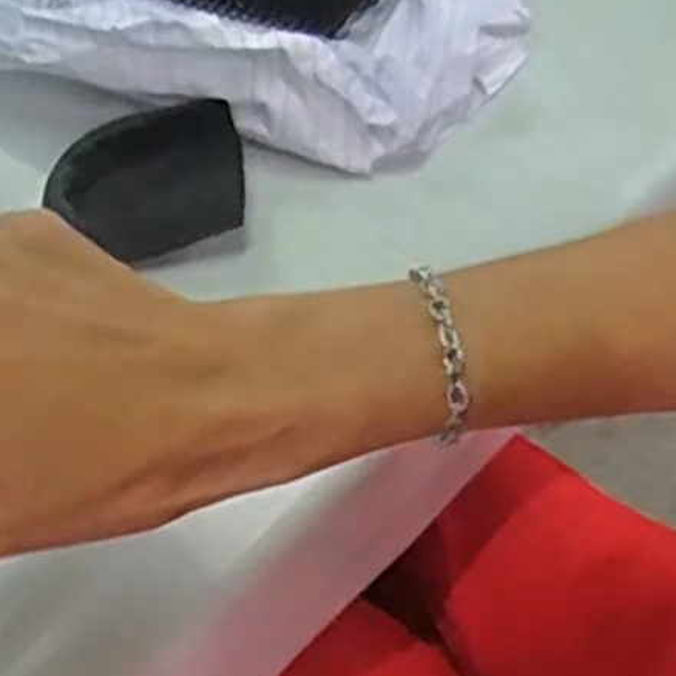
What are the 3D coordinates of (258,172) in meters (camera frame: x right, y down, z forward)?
(-0.036, -0.076, 0.499)

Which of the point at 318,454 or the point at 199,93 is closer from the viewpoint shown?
the point at 318,454

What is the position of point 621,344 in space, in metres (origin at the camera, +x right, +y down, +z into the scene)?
(0.078, 0.002, 0.294)

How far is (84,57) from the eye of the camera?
1.559 feet

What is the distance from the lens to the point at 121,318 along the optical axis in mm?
270

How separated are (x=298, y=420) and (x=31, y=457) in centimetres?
6.4

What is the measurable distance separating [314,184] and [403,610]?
325 mm

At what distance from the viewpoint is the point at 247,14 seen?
0.541 metres

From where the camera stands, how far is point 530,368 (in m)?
0.288

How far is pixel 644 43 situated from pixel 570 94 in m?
0.057

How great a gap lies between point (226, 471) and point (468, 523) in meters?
0.371

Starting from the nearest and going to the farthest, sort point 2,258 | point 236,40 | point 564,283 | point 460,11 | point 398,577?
point 2,258 → point 564,283 → point 236,40 → point 460,11 → point 398,577

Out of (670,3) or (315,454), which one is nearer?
(315,454)

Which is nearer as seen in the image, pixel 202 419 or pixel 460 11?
pixel 202 419

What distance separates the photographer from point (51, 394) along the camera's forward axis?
25.7cm

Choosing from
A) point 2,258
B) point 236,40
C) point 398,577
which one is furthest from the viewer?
point 398,577

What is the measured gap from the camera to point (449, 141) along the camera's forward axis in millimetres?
503

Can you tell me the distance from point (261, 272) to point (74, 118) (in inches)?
4.87

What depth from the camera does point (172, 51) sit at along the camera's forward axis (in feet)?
1.544

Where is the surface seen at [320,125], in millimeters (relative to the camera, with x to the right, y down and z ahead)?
(-8, -94, 483)

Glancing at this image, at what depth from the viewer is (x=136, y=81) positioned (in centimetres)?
48.6

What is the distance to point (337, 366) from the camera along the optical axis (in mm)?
274

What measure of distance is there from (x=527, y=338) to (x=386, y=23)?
265 mm
